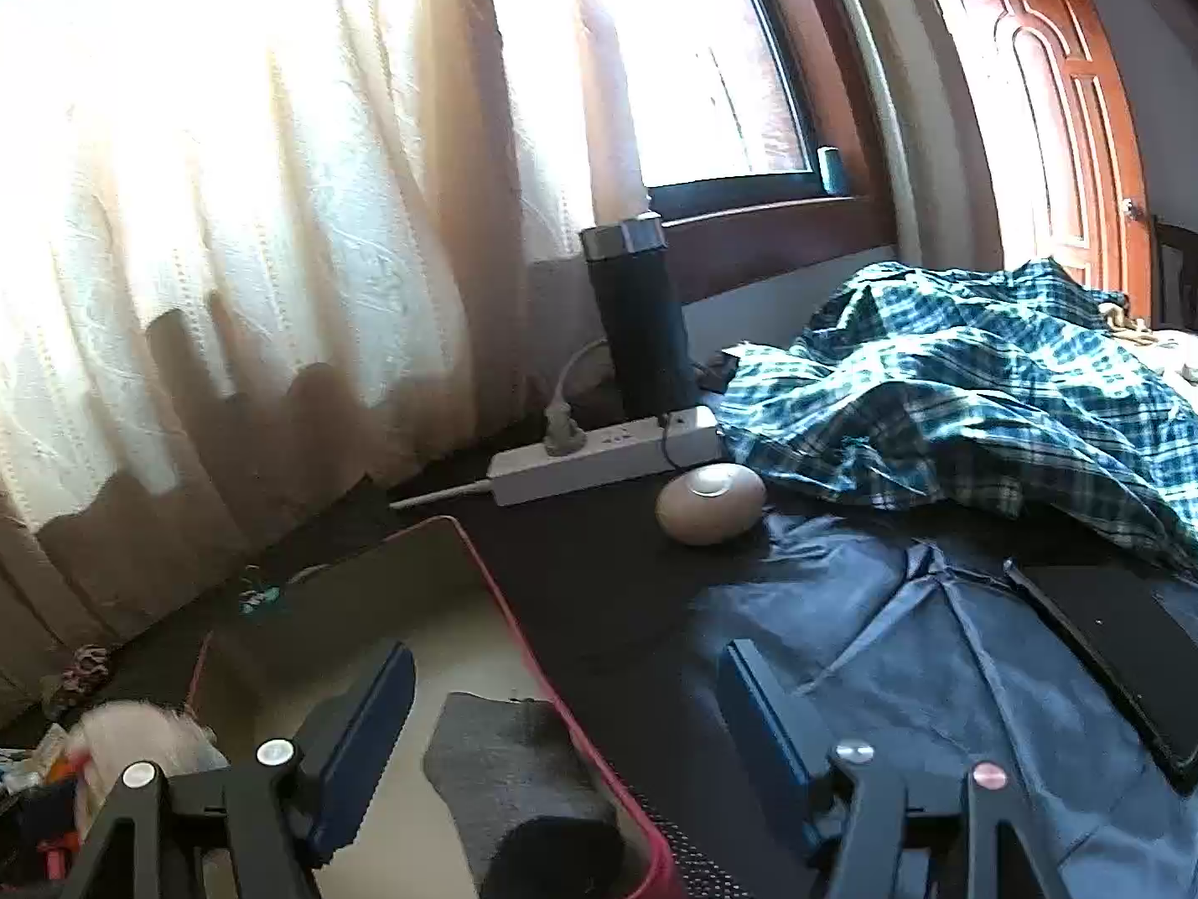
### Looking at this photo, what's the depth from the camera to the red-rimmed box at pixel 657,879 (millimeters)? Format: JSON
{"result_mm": 102}

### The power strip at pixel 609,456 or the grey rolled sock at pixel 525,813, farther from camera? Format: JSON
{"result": "power strip"}

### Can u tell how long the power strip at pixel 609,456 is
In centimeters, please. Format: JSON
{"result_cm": 18}

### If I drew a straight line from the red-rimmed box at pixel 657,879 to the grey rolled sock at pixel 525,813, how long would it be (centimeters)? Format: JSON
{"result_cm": 4}

